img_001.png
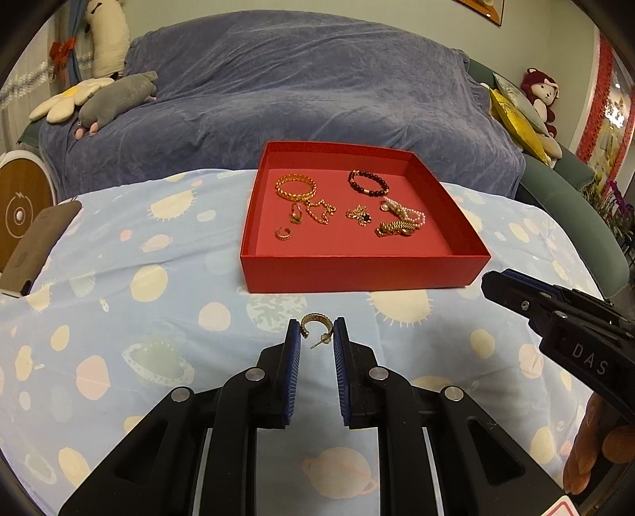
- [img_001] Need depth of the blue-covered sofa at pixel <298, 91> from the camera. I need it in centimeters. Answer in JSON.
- {"result_cm": 79}
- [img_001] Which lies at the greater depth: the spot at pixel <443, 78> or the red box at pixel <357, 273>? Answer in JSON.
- {"result": "spot at pixel <443, 78>"}
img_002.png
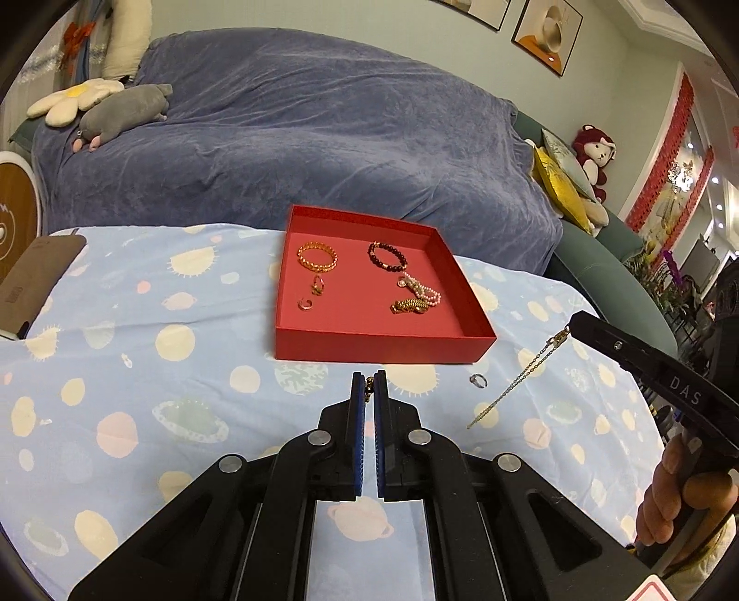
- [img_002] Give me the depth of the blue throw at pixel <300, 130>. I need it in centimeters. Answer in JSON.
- {"result_cm": 89}
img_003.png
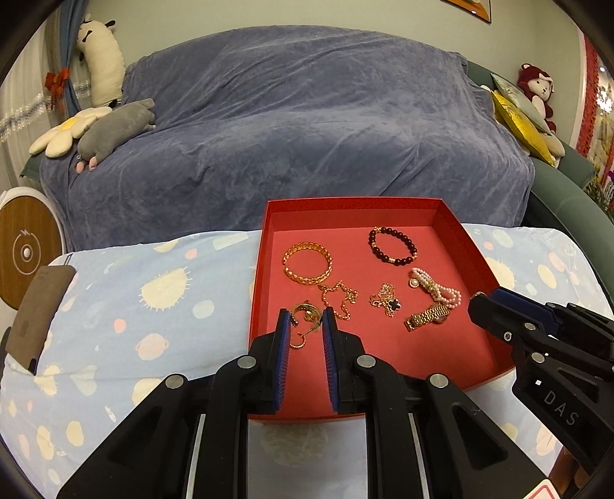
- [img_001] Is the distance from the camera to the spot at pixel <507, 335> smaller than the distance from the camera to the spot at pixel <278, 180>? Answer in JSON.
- {"result": true}
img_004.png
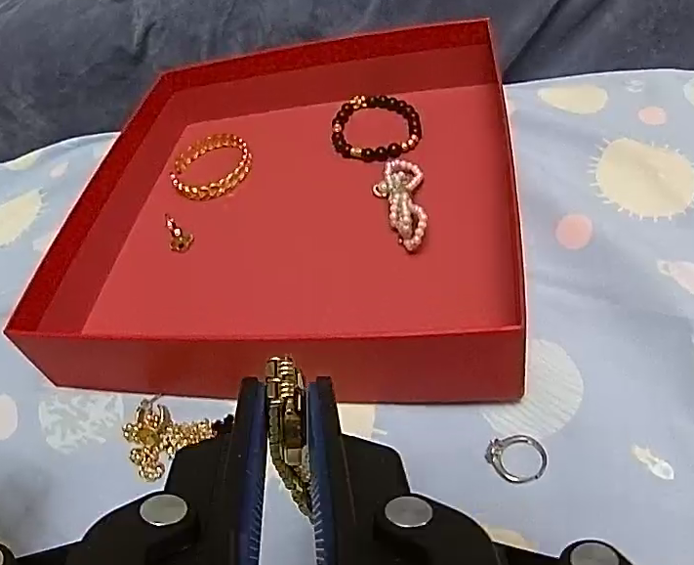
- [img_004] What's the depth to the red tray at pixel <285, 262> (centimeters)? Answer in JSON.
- {"result_cm": 32}
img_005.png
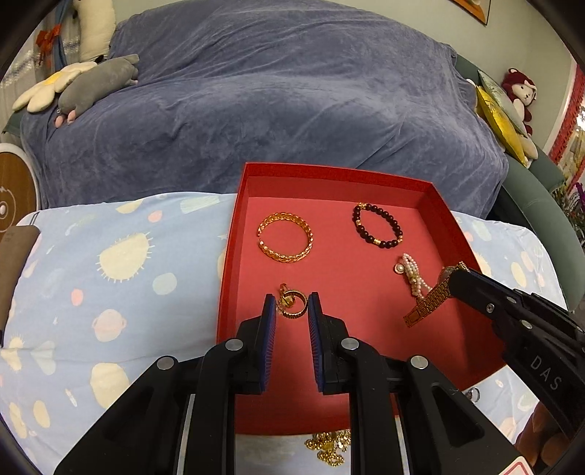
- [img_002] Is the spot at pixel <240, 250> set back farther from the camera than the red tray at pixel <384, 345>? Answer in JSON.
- {"result": true}
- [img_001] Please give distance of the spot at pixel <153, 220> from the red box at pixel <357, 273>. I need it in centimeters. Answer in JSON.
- {"result_cm": 26}
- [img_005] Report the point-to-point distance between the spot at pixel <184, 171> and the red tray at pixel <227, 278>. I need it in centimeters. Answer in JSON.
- {"result_cm": 61}
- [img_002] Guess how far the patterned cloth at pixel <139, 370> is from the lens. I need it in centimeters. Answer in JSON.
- {"result_cm": 20}
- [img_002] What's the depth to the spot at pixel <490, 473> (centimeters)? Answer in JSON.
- {"result_cm": 6}
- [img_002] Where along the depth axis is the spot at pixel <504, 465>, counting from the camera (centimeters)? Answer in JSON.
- {"result_cm": 6}
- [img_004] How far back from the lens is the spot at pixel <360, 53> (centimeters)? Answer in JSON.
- {"result_cm": 38}
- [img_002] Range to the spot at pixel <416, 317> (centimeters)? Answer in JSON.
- {"result_cm": 37}
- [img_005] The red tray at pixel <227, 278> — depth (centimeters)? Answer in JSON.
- {"result_cm": 15}
